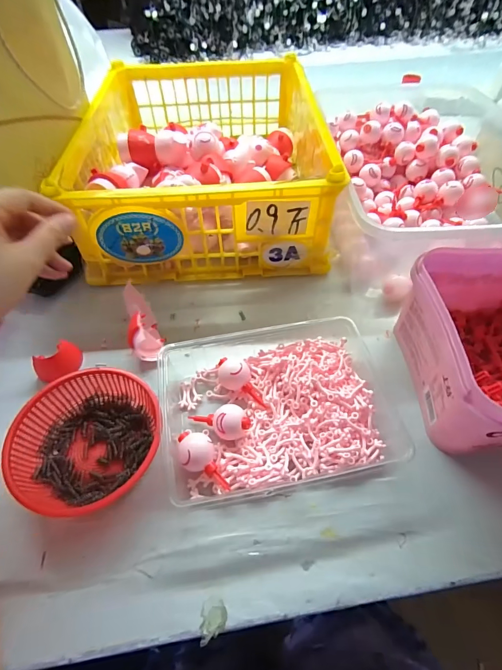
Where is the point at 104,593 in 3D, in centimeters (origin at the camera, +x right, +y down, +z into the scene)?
(-12.1, 21.4, 28.5)

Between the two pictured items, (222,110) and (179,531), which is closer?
(179,531)

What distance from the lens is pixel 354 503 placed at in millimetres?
321

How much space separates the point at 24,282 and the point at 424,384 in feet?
1.237

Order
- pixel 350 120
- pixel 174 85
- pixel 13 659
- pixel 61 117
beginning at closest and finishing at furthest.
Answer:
1. pixel 13 659
2. pixel 61 117
3. pixel 350 120
4. pixel 174 85

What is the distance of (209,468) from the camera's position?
0.320m

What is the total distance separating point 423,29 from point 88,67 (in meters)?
1.090

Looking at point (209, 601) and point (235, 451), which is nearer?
point (209, 601)

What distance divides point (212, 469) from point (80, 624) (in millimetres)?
151

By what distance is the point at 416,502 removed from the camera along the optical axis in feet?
1.057

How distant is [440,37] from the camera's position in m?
1.143

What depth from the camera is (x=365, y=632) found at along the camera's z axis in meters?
0.431

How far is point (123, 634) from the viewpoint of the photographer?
0.878 ft

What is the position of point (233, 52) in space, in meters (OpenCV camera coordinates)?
(-0.057, -0.890, 1.085)

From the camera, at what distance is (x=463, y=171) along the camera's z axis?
0.543m

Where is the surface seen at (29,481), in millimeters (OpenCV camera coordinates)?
(-203, 133, 314)

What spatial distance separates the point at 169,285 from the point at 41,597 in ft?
1.180

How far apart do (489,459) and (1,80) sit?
0.644 m

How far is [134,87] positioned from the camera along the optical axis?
670 mm

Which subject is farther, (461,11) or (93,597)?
(461,11)

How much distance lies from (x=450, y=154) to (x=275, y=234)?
32.4 cm

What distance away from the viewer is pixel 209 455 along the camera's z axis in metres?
0.325

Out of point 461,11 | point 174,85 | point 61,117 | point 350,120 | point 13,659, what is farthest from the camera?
point 461,11
